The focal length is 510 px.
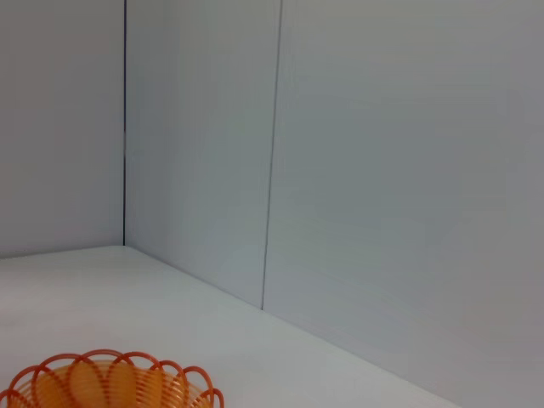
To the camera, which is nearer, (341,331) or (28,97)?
(341,331)

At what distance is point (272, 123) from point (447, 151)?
0.226 m

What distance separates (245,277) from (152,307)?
122 millimetres

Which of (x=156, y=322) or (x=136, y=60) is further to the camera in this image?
(x=136, y=60)

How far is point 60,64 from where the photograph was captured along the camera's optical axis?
792 mm

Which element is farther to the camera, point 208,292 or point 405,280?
point 208,292

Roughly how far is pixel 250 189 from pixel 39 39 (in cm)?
40.5

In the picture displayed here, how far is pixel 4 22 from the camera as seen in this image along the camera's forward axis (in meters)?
0.731

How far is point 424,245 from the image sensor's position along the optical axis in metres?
0.469

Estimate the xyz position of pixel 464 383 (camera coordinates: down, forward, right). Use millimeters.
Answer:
(157, 458, 165)

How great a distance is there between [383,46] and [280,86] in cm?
14.4

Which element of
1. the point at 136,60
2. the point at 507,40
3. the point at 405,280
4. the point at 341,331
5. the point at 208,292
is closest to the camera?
the point at 507,40

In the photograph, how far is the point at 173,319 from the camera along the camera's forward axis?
61.8 centimetres

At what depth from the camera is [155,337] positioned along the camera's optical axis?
56.5 cm

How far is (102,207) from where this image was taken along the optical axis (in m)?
0.887

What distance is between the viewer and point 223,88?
26.16 inches

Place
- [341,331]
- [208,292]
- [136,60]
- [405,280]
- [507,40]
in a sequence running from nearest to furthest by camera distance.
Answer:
1. [507,40]
2. [405,280]
3. [341,331]
4. [208,292]
5. [136,60]

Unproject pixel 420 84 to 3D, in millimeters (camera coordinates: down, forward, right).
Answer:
(-106, 453, 125)

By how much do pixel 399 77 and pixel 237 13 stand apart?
25.3cm

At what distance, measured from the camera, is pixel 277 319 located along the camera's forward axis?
63.4 centimetres

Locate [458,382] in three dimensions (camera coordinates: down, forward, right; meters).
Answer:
(0.158, 0.463, 0.161)

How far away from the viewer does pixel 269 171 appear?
0.615m

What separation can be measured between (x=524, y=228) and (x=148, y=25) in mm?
614
